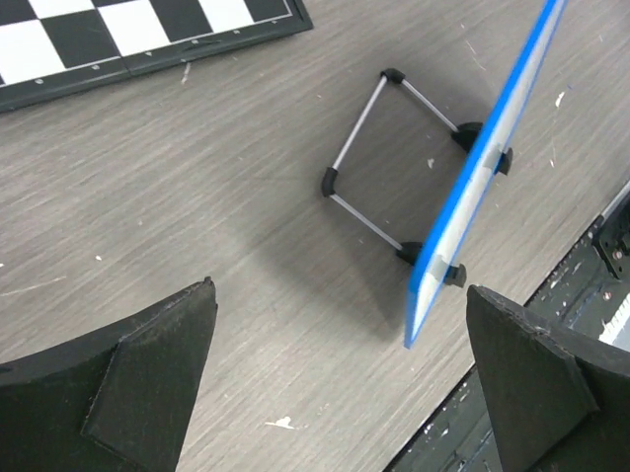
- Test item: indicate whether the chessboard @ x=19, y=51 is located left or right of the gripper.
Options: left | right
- left
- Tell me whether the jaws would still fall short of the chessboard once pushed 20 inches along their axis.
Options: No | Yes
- No
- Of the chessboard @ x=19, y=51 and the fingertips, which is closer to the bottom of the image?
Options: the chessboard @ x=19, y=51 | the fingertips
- the fingertips
